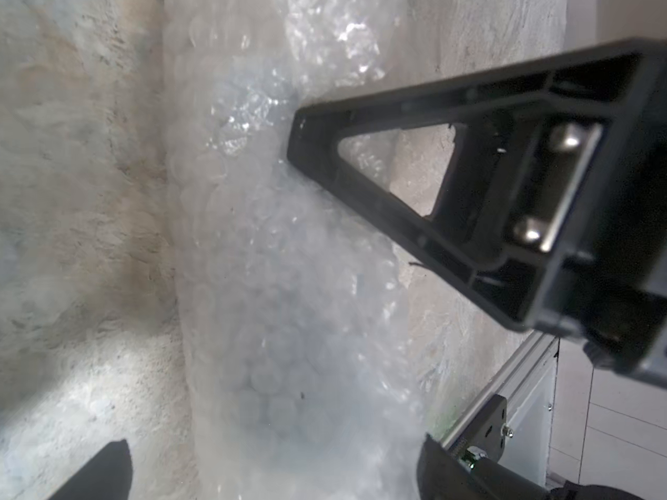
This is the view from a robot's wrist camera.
distance from camera to the spot at pixel (513, 33) in metres?
Answer: It's 0.303 meters away.
Please tell me the depth of the spot at pixel (458, 373) as seen from the camera. Report lengths in metres.
Answer: 0.329 meters.
depth from camera for the spot at pixel (41, 400)
Report lengths in metres.
Answer: I'd estimate 0.095 meters.
Estimate depth: the spot at pixel (657, 375). Report lengths in metres.
Answer: Roughly 0.091 meters.
What's the depth to the spot at pixel (353, 106) in metres?
Answer: About 0.100 meters.
Let me know the depth of the spot at pixel (209, 159). Report lengths in metres.
Answer: About 0.104 meters.
